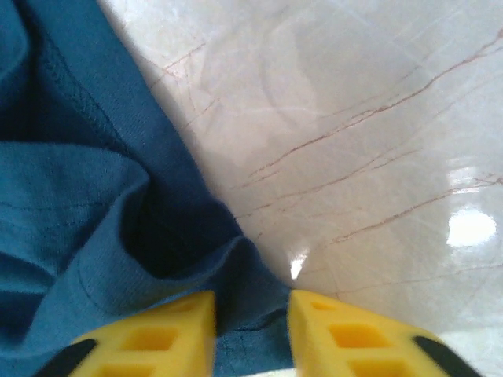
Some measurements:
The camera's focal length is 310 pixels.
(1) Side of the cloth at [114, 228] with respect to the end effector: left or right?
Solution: left
